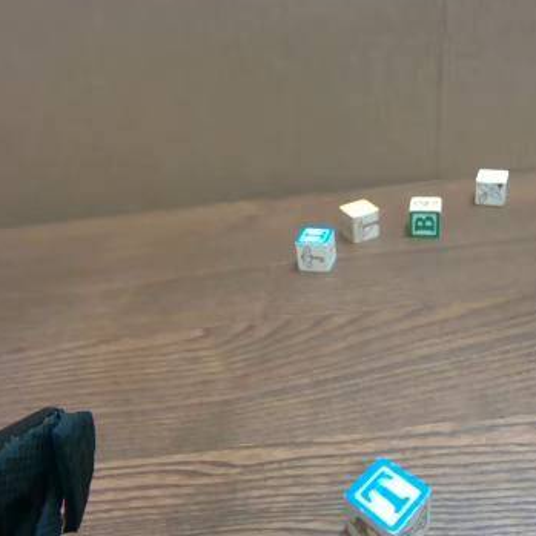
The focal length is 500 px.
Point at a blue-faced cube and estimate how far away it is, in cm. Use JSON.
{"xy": [386, 496], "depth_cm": 22.8}
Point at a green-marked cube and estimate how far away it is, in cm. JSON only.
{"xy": [427, 205], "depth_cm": 49.2}
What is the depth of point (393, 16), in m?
0.54
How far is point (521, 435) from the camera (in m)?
0.29
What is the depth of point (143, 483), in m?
0.28
